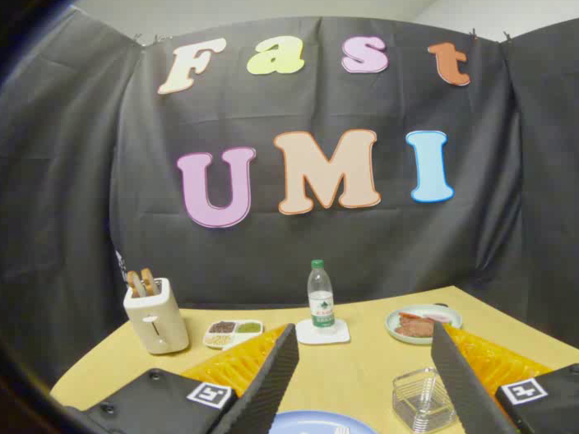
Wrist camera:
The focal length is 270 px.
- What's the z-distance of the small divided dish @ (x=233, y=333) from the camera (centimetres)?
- 65.9 cm.
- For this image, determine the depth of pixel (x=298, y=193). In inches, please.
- 34.4 in.
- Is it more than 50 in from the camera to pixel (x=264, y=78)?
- No.
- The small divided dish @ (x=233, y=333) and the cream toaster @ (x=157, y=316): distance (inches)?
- 8.6 in.
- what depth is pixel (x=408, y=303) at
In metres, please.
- 0.772 m.
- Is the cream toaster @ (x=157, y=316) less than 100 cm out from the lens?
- Yes.
